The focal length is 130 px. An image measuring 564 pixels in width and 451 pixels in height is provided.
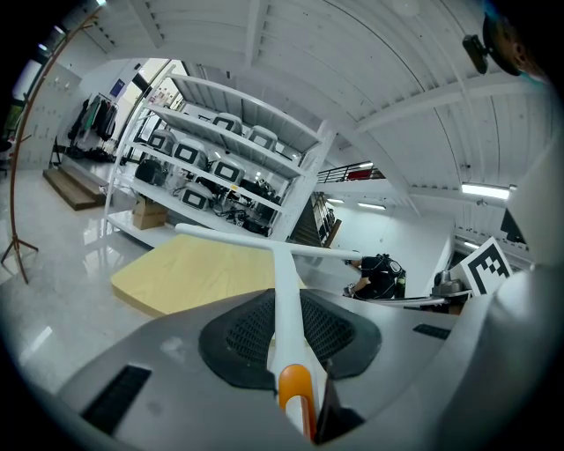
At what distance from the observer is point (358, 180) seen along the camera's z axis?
3.88 m

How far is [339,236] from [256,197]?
4764mm

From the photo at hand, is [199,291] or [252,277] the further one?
[252,277]

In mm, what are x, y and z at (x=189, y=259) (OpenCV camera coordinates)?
(-306, 112, 373)

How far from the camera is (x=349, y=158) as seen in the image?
483.1cm

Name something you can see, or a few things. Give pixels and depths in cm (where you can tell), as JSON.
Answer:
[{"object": "white handle", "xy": [284, 292]}, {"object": "table", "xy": [193, 268], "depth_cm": 34.6}]

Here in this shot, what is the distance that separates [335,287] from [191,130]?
3.22m

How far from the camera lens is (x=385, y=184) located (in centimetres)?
292.8

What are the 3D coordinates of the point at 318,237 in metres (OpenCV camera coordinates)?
(1.223, 0.434, 4.522)

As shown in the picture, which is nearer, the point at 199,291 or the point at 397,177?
the point at 199,291

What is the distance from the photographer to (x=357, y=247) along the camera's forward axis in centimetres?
426.4

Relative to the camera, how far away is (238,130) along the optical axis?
1139 millimetres

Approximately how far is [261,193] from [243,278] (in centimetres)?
100.2

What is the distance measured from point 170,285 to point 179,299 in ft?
0.16

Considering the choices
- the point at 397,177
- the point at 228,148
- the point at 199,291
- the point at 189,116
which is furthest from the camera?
the point at 397,177

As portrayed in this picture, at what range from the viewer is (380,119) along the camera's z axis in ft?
3.96

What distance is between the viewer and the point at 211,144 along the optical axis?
1375mm

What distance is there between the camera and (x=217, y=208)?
1.55 metres
